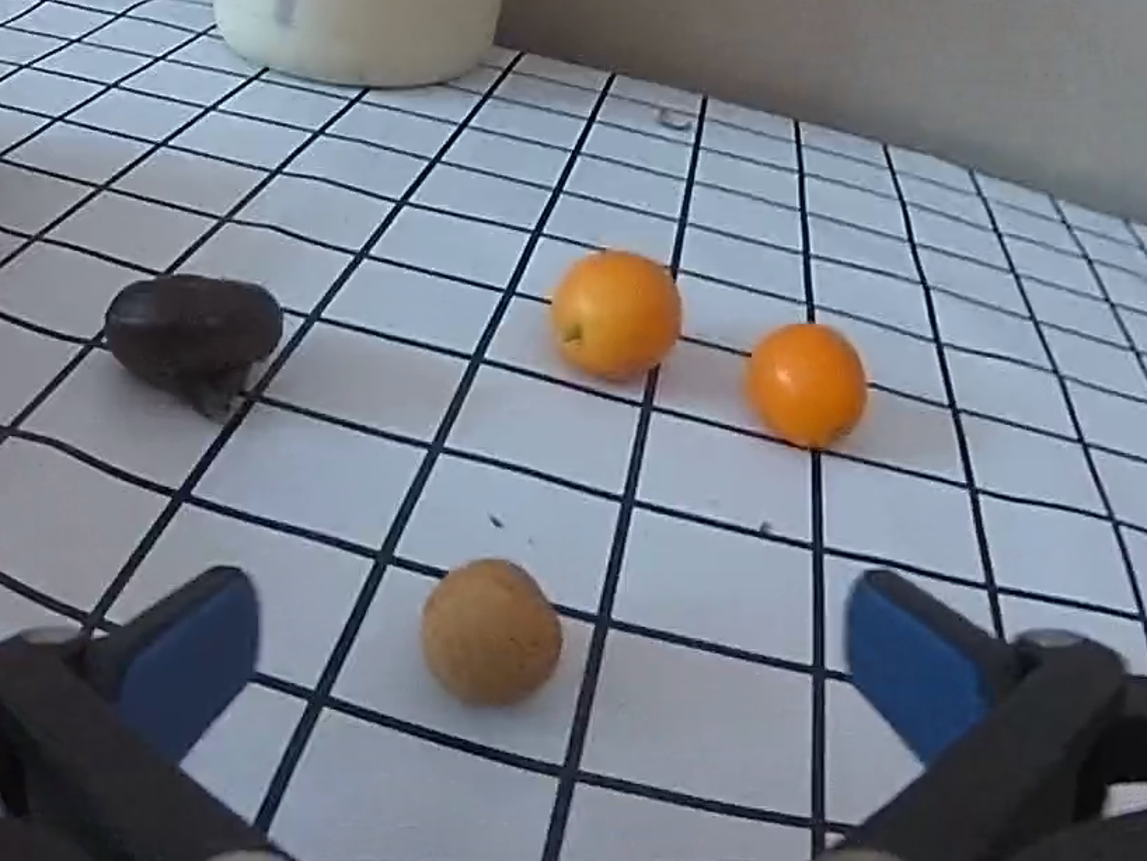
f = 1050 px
If someone who confuses left with right were asked to point at the object on the left here, which would they point at, the little tan ball at <488, 630> or the dark fruit at <194, 331>?
A. the dark fruit B. the little tan ball
B.
In image terms, which way, left or right, should the gripper shift to go from the little tan ball at <488, 630> over to the dark fruit at <194, 331>?
A. left B. right
A.
If a waterline drawn on the image rose steadily from its bottom edge, which of the little tan ball at <488, 630> or the dark fruit at <194, 331> would it reach last?
A. the little tan ball B. the dark fruit
B.
